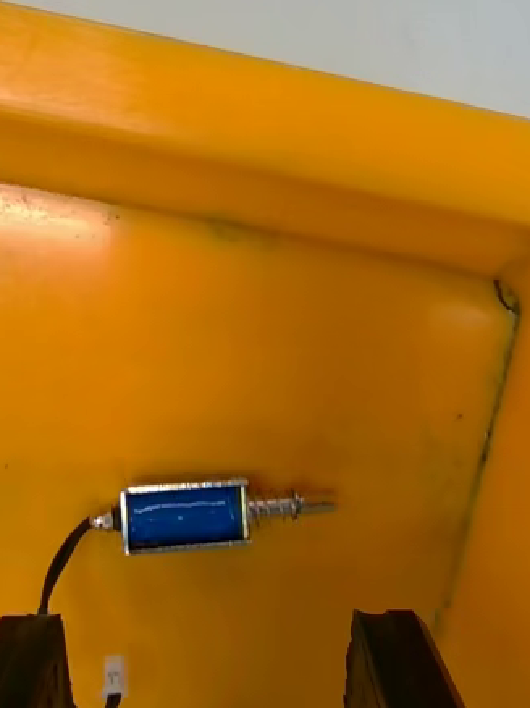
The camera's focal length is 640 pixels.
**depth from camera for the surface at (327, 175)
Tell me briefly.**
Maybe 9.2 centimetres.

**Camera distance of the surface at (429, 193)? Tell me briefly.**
I'd say 9.4 centimetres.

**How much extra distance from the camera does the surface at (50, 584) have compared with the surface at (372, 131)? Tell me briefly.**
My estimate is 7.1 centimetres.

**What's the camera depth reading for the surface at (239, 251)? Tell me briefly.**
The depth is 15.8 centimetres.

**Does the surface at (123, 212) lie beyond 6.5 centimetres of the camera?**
yes

